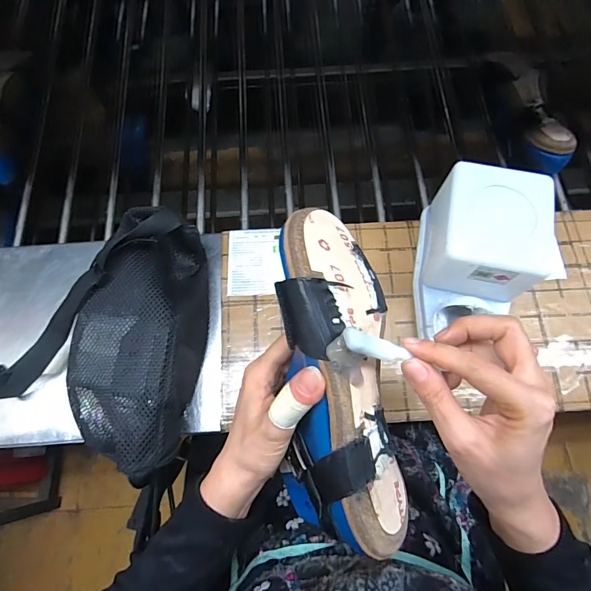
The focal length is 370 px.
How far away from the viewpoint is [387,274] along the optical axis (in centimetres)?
44.2

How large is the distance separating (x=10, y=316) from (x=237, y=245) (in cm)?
28.0

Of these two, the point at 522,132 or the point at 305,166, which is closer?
the point at 522,132

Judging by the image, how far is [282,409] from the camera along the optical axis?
0.231m

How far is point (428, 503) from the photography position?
0.419 m

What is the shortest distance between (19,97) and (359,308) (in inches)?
25.19

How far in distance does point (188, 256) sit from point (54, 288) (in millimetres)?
179

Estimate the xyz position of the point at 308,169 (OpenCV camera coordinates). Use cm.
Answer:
(2.9, -28.3, 84.0)

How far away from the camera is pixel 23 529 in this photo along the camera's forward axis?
1057 mm

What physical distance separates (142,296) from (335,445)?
0.238 meters

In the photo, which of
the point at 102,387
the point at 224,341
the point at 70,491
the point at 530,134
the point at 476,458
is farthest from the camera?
the point at 70,491

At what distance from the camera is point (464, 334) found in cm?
24.0

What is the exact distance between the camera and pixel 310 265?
0.236 metres

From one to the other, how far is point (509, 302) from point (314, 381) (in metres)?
0.277

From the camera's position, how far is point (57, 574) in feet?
3.417

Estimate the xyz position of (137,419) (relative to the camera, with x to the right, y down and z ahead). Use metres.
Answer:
(-0.139, 0.109, 0.329)

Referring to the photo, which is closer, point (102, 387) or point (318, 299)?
point (318, 299)

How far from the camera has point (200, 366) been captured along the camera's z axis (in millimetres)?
414

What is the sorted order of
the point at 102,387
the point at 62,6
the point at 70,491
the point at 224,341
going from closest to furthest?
the point at 102,387, the point at 224,341, the point at 62,6, the point at 70,491

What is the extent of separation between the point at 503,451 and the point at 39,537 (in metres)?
1.336

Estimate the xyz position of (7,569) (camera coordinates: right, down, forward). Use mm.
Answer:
(-802, 763, 1044)

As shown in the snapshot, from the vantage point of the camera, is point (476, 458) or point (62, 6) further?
point (62, 6)

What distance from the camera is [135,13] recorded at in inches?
29.29
